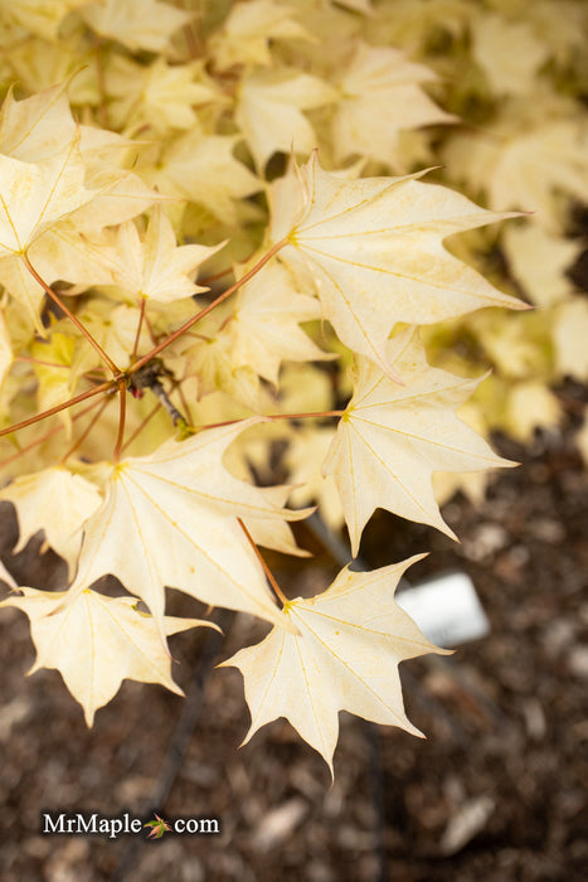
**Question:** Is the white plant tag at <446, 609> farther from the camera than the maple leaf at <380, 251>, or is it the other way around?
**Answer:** The white plant tag is deeper.

